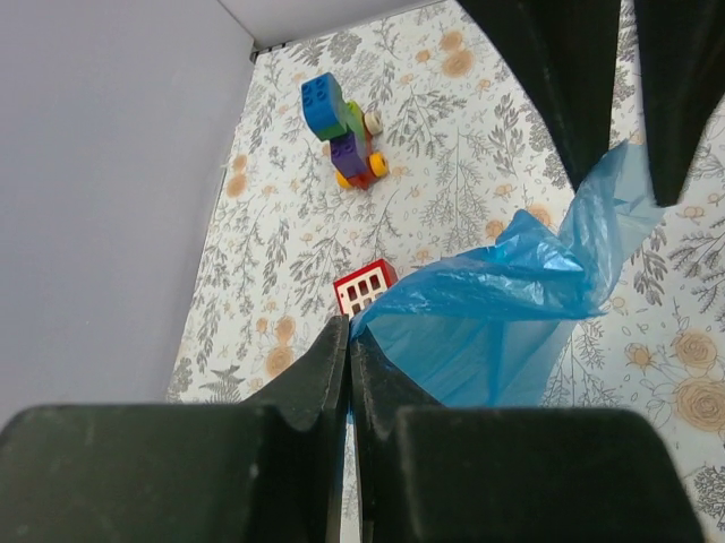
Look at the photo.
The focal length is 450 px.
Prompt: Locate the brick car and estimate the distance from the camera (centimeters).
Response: x=346, y=130, 48.5 centimetres

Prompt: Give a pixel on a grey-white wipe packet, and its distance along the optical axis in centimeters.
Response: I can't answer that: there isn't a grey-white wipe packet in the photo.

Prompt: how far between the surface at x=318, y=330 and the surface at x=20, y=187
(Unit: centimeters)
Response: Approximately 36.6 centimetres

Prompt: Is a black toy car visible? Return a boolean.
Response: False

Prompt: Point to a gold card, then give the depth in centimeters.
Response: I'd need a view that shows the gold card, and this one doesn't.

